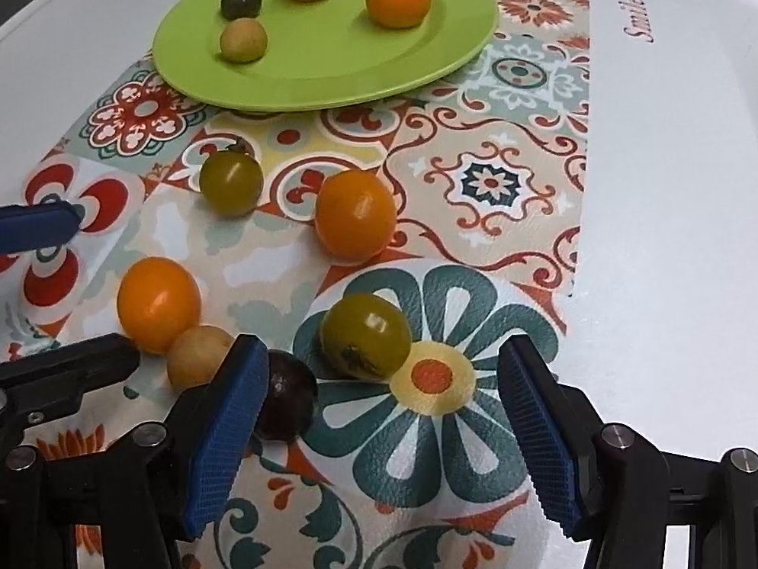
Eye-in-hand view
1. A scanner reads this picture one horizontal line at a time, beginning with the bottom line. Which of the dark fruit at 289,408 or the orange at 357,211 does it reach first?
The dark fruit.
2. If you slide a card upward over the picture from the bottom, which of the orange at 357,211 or the dark fruit at 289,408 disappears sooner?
The dark fruit.
